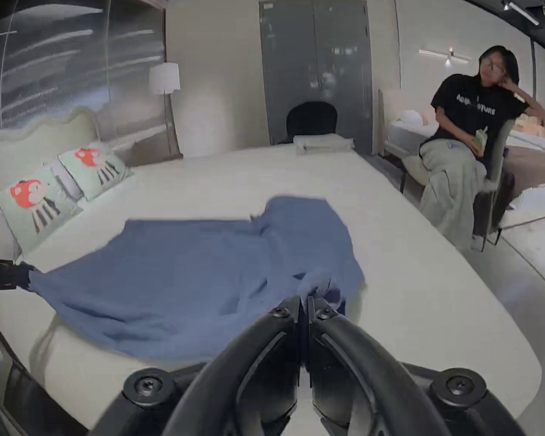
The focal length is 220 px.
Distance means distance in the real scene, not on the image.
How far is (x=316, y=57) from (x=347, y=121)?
99.1cm

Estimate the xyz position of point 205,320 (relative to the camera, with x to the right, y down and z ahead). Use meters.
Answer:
(-0.107, 0.155, 0.304)

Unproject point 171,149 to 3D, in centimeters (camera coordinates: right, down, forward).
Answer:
(-144.1, -90.8, 275.2)

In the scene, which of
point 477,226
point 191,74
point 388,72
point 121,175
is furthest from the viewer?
point 191,74

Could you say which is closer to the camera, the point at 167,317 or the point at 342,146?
the point at 167,317

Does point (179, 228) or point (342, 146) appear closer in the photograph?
point (179, 228)

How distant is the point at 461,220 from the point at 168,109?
3.34 m

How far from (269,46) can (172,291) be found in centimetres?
300.9

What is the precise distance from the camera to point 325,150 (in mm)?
1042

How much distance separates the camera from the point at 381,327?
9.69 inches

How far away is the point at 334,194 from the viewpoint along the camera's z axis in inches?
24.49

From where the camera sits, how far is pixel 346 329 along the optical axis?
73mm

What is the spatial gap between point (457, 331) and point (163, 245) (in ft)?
1.97

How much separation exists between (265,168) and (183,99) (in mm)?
2564

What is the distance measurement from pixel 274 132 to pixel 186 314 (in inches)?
112.37

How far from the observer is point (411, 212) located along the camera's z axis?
0.48m

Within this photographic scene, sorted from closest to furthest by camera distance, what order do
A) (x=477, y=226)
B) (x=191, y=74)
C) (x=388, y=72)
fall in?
1. (x=477, y=226)
2. (x=388, y=72)
3. (x=191, y=74)

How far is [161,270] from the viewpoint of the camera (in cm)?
41.6

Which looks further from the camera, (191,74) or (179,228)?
(191,74)

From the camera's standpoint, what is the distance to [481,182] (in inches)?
26.65

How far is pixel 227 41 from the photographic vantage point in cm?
223.3

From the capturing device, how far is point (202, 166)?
1.13 m

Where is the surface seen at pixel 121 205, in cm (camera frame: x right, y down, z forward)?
(-66.1, -4.3, 81.1)
